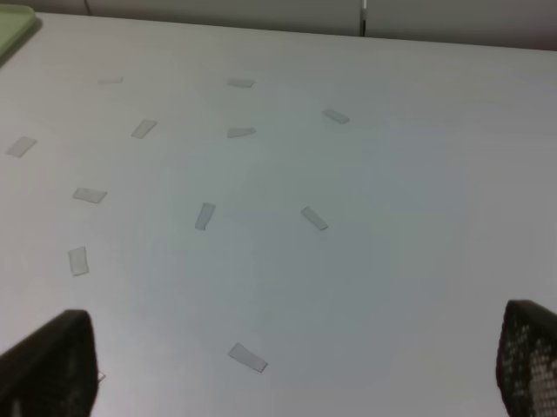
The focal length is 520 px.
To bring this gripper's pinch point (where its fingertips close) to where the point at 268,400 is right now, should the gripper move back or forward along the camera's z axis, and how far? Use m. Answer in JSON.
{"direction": "forward", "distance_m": 0.247}

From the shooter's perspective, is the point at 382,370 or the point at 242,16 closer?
the point at 382,370

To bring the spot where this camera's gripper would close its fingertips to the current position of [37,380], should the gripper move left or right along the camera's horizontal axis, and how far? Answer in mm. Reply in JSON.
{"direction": "left", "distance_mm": 47}

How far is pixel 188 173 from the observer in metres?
0.530

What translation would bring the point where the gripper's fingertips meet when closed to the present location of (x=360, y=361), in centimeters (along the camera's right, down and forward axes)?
(5.6, 7.8, 26.2)

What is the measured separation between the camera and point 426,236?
455 mm

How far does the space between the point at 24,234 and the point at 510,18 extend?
0.585 m

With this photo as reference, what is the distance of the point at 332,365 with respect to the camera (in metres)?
0.381

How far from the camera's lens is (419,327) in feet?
1.303

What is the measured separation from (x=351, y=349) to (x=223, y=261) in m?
0.133

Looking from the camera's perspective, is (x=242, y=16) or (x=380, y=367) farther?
(x=242, y=16)

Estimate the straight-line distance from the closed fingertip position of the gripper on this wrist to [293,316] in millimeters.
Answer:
295

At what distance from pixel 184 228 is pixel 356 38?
365 millimetres

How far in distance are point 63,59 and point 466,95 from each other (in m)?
0.508

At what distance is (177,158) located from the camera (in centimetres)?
54.7

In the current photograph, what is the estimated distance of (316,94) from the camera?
0.607 meters

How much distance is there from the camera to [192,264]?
45.1 cm

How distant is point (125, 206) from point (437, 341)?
0.304 m

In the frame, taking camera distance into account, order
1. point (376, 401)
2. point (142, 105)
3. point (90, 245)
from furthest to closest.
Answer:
point (142, 105), point (90, 245), point (376, 401)

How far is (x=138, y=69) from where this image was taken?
67.0 cm

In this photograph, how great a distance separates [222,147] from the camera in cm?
55.5

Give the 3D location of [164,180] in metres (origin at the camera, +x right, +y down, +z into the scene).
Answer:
(-0.112, -0.032, 0.525)

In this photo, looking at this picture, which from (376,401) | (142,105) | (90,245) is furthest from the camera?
(142,105)

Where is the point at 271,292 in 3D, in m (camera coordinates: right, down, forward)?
(-0.004, 0.066, 0.427)

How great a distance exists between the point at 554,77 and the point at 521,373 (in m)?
0.580

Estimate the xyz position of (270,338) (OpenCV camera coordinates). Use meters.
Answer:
(-0.005, 0.096, 0.399)
